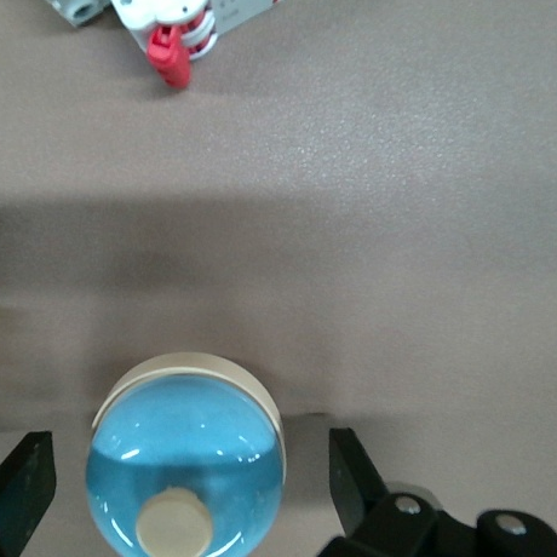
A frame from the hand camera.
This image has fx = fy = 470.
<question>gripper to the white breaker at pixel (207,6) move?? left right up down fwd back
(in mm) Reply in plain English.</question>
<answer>From the current fingertip position, the white breaker at pixel (207,6) is reached by moving 7 mm right, 127 mm up and 39 mm back.</answer>
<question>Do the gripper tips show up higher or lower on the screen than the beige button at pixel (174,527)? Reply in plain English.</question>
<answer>In the camera image, the gripper tips appear higher than the beige button at pixel (174,527).</answer>
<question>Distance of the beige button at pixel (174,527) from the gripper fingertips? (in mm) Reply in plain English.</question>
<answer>The gap between the jaw tips and the beige button at pixel (174,527) is about 48 mm.</answer>
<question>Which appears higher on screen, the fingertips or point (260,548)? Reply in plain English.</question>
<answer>In the image, the fingertips appear higher than point (260,548).</answer>
